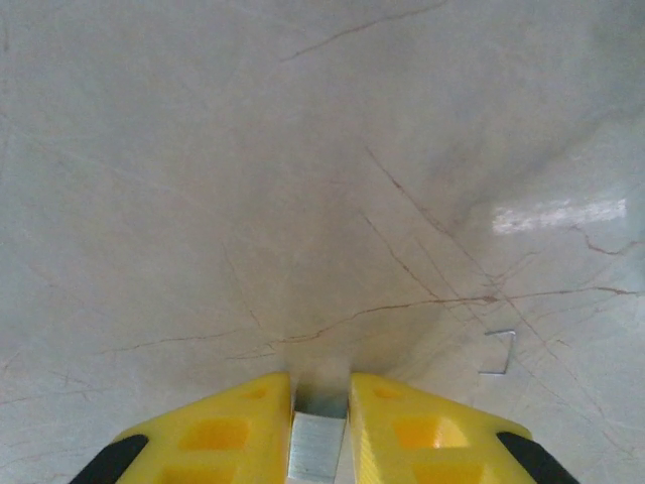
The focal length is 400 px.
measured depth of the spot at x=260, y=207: 0.071 m
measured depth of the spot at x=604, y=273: 0.071 m
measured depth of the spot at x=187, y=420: 0.068 m
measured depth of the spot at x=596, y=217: 0.066 m
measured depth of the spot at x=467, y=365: 0.085 m
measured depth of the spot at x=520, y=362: 0.083 m
